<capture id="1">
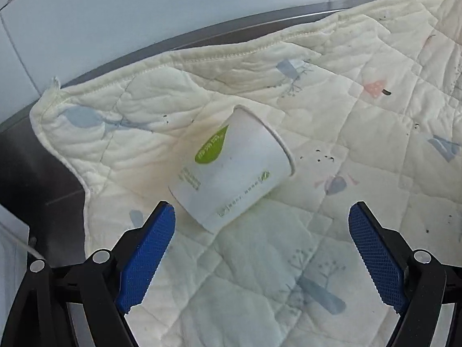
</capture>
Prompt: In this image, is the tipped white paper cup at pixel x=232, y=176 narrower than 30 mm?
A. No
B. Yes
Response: A. No

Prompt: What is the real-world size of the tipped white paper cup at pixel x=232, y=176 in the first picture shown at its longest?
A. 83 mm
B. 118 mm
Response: A. 83 mm

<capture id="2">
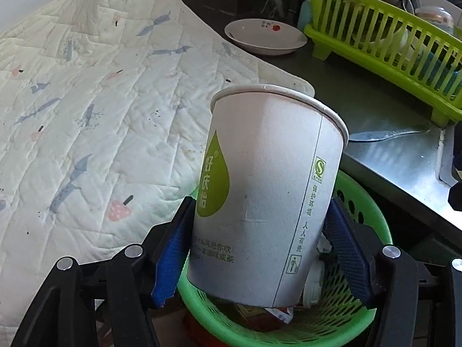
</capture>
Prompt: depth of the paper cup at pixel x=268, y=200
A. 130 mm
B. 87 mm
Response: B. 87 mm

